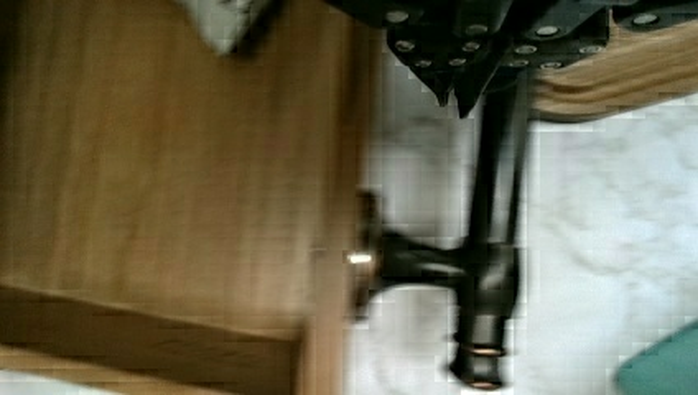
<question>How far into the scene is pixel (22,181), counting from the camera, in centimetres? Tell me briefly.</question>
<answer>The range from the camera to pixel (22,181) is 27.1 centimetres.</answer>
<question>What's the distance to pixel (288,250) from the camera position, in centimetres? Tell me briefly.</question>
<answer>Pixel (288,250) appears at a camera distance of 25.7 centimetres.</answer>
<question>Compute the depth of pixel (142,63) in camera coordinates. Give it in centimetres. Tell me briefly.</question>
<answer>The camera sees pixel (142,63) at a depth of 26.9 centimetres.</answer>
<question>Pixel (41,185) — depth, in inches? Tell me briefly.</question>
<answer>Measured from the camera, pixel (41,185) is 10.7 inches away.</answer>
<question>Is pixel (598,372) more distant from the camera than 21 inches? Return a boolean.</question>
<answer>False</answer>
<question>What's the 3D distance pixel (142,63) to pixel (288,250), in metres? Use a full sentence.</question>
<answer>Taking depth into account, pixel (142,63) and pixel (288,250) are 0.126 metres apart.</answer>
